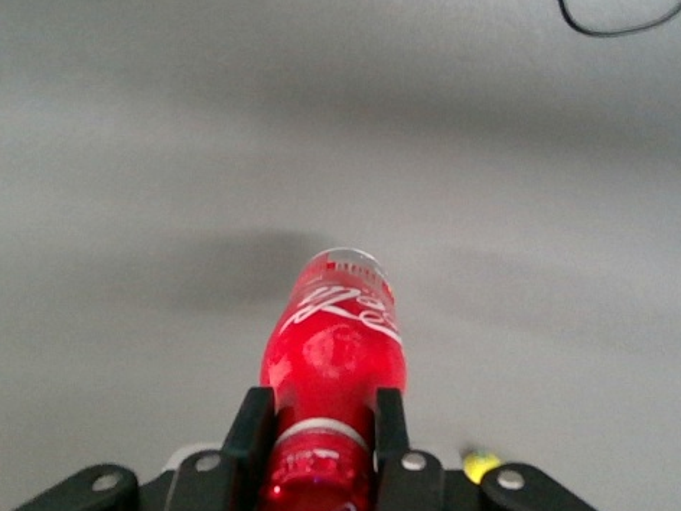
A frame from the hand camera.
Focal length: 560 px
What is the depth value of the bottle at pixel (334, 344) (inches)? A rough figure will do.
about 7 inches
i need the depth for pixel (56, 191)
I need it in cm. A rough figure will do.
about 41 centimeters
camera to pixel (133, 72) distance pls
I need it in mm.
about 389 millimeters
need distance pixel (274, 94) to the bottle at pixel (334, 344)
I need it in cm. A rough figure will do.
about 26 centimeters
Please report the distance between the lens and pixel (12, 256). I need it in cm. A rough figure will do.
about 43 centimeters
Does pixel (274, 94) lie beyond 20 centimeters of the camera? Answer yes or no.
yes
